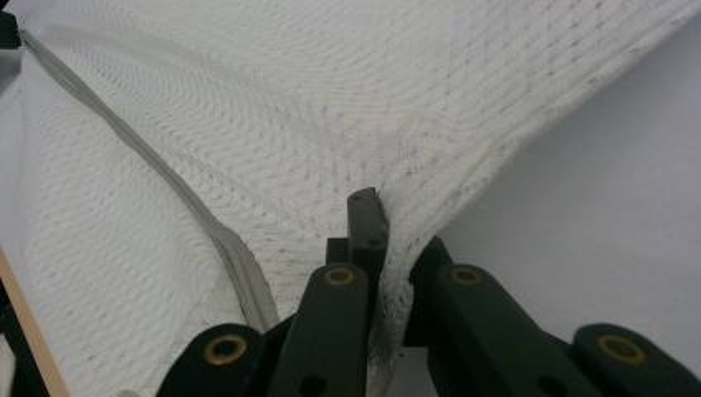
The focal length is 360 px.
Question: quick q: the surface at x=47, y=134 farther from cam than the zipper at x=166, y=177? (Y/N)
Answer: Y

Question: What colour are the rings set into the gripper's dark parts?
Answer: Gold or brass

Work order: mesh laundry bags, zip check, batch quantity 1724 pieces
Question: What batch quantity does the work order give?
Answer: 1724 pieces

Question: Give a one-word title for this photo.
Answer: Gripping

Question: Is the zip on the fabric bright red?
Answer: No, it's grey.

